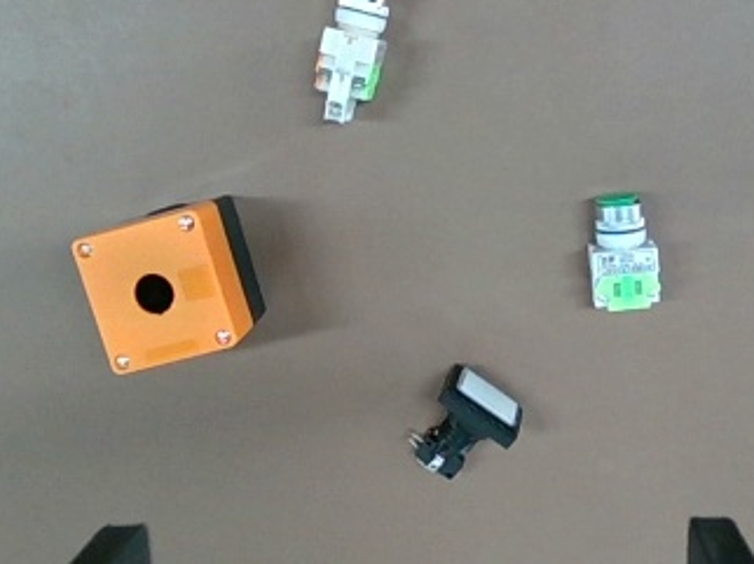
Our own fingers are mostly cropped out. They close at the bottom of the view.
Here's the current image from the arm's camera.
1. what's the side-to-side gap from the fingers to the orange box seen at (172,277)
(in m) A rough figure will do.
0.15 m to the left
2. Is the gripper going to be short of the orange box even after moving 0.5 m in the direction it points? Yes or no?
no
